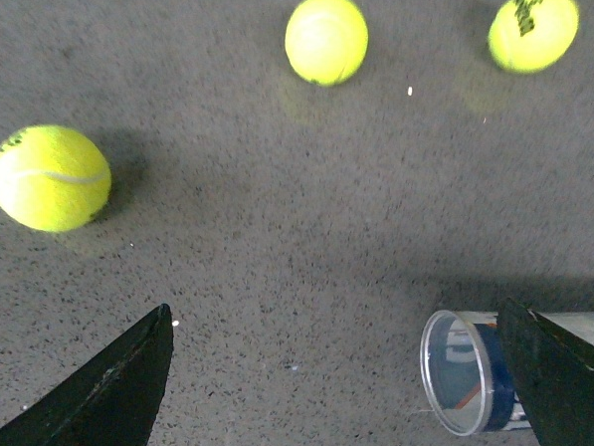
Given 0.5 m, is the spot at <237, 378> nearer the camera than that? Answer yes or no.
yes
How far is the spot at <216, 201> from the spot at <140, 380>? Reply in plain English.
0.232 m
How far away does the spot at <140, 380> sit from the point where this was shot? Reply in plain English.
The spot at <140, 380> sits about 0.079 m away.
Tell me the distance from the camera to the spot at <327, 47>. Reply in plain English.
About 0.307 m.
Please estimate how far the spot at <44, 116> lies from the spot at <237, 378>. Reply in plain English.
Roughly 0.248 m in a straight line.
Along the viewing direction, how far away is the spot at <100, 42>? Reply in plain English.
Its depth is about 0.337 m.
